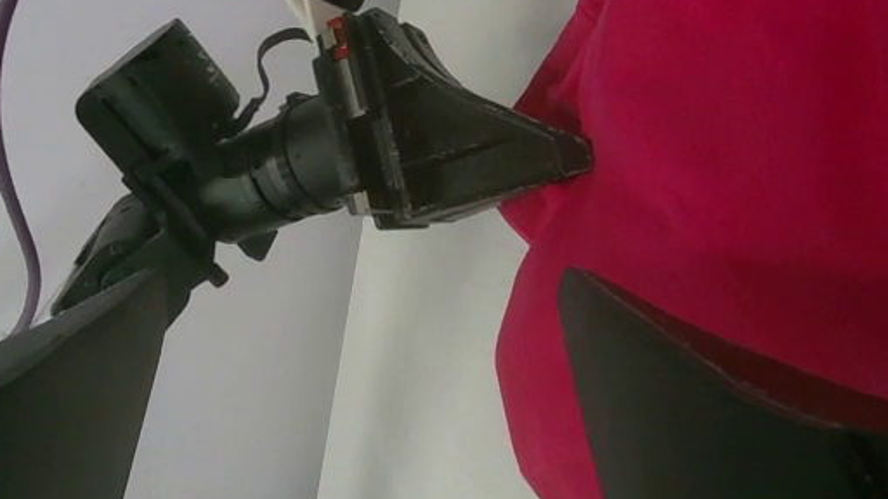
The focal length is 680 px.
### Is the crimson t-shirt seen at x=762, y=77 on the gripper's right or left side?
right

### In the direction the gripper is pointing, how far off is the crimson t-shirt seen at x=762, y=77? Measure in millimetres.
about 87 mm

